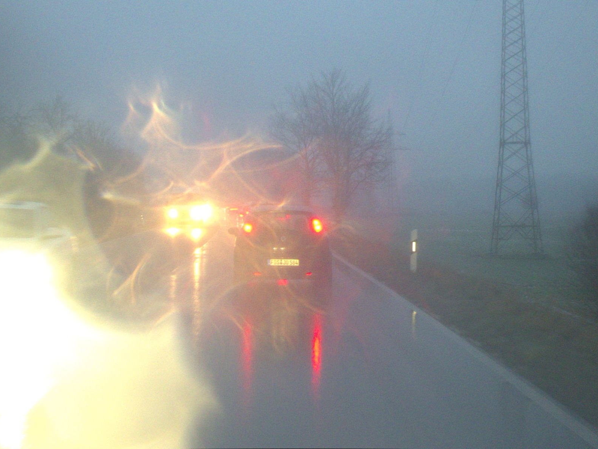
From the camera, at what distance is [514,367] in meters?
12.2

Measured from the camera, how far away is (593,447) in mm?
8200

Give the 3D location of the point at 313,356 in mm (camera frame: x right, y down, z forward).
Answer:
(222, 2079, 20297)

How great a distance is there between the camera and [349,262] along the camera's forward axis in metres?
20.5

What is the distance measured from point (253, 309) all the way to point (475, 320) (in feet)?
17.4

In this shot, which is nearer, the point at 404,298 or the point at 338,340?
the point at 338,340

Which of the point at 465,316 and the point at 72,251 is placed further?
the point at 72,251

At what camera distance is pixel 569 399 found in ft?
33.2

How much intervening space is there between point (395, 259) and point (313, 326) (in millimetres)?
4686

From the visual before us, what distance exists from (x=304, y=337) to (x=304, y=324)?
0.22 m

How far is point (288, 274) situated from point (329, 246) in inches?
31.1

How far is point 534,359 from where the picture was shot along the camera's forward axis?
493 inches

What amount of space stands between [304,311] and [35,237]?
5146 mm

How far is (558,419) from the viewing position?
9454 millimetres

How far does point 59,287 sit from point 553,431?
9438 mm

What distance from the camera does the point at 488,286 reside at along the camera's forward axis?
2036 cm

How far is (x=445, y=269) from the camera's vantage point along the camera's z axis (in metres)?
24.7

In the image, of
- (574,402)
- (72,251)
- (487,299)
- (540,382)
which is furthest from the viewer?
(487,299)

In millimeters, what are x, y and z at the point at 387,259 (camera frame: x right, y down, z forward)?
(1717, 672, 24854)

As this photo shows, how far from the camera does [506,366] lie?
12.0m

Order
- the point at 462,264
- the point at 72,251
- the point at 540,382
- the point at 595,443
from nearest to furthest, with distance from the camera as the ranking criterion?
the point at 595,443 → the point at 540,382 → the point at 72,251 → the point at 462,264

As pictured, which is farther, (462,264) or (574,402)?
(462,264)

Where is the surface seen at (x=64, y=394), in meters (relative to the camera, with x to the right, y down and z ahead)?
(-1.87, 1.35, 10.25)
